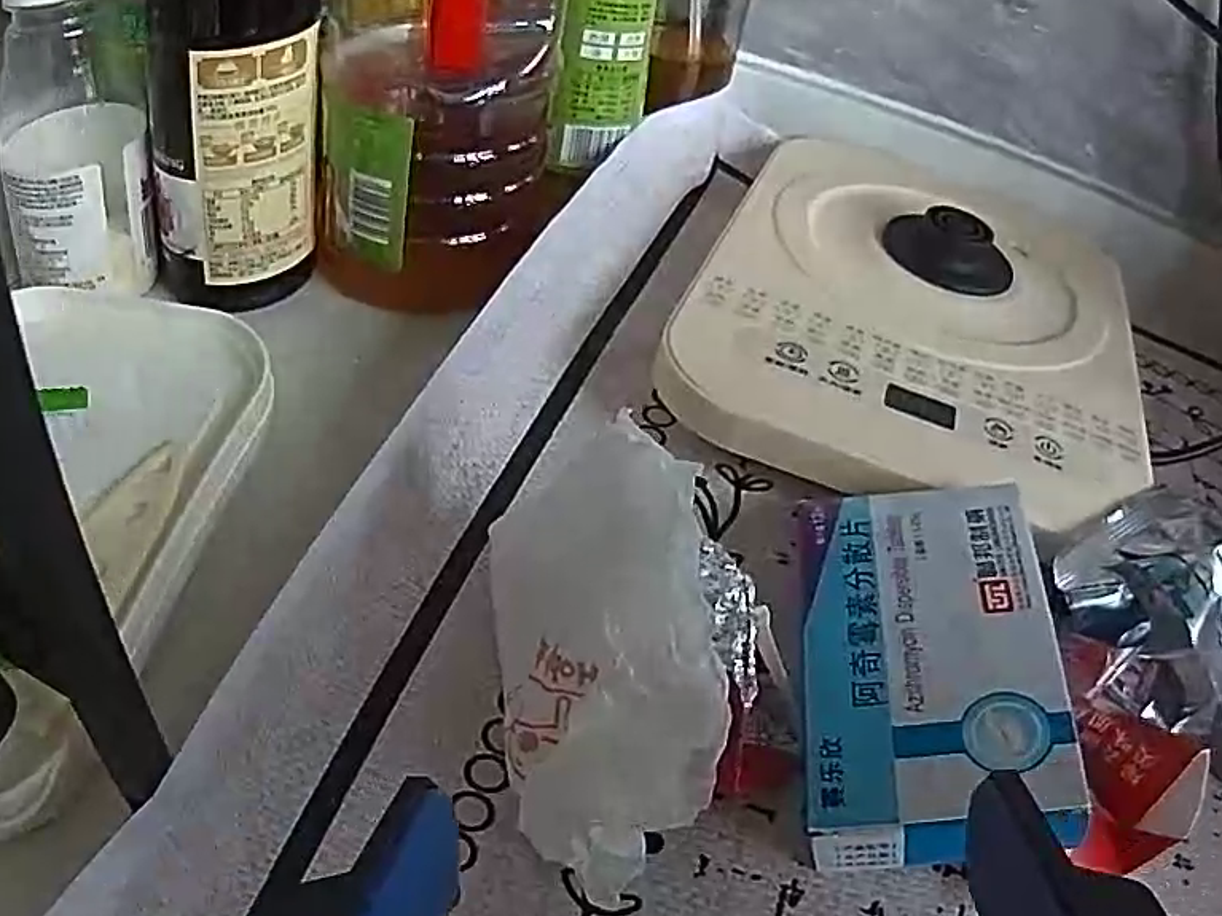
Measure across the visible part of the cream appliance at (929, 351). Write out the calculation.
Real span ≈ 16.8 cm
Edges: (704, 261), (1144, 437)
Span in pixels = √((1144 − 704)² + (437 − 261)²) = 474 px
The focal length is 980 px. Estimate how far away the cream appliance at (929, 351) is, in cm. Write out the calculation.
Distance = focal length × real span / span in pixels = 980 × 16.8 / 474 = 34.7 cm
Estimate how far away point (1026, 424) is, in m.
0.312
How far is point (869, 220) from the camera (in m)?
0.389
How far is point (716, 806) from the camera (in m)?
0.229
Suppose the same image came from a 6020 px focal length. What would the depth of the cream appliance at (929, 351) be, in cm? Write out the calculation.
Distance = focal length × real span / span in pixels = 6020 × 16.8 / 474 = 213.4 cm
